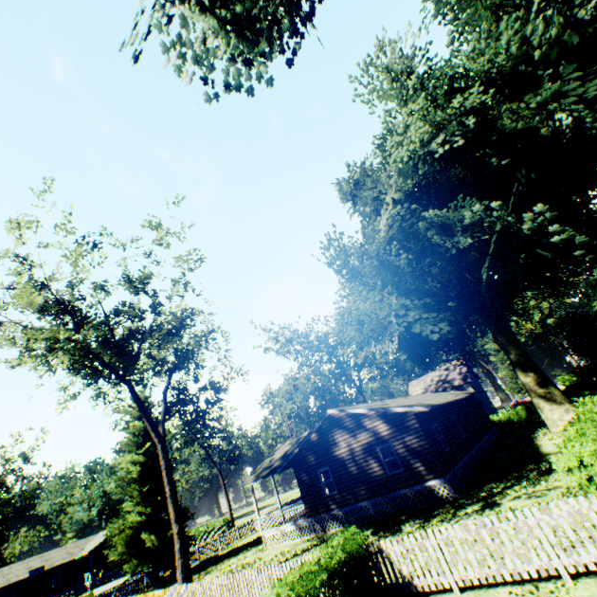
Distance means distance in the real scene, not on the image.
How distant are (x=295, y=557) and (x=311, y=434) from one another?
671 cm

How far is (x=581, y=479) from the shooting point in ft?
22.2

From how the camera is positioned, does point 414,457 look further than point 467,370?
No

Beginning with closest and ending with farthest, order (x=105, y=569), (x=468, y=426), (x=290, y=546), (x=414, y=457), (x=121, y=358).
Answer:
(x=414, y=457)
(x=121, y=358)
(x=290, y=546)
(x=468, y=426)
(x=105, y=569)

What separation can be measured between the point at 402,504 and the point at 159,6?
25.1m

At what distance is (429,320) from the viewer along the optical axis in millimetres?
21259

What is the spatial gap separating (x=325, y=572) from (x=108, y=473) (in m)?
82.8

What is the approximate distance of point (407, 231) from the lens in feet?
60.5

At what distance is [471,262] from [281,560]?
66.2 ft

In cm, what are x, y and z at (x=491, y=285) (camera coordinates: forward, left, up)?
(1987, -1268, 82)

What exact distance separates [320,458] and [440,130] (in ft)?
72.2

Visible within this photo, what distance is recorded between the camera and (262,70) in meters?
7.17

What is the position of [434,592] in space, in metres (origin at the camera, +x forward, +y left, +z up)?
(8.11, -3.67, -7.91)

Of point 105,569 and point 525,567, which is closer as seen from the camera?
point 525,567

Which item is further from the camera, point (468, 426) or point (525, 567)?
point (468, 426)

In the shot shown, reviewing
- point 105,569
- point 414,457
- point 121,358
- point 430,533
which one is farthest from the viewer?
point 105,569

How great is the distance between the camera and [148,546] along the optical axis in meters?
25.1

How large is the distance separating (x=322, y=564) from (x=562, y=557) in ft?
17.6

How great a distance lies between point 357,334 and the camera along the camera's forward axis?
81.3 ft

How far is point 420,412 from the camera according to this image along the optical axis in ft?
61.7

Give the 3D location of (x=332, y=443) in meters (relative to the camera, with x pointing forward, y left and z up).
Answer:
(20.79, -2.35, -9.94)

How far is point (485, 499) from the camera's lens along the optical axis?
13.7 m

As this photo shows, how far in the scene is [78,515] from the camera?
6069 centimetres
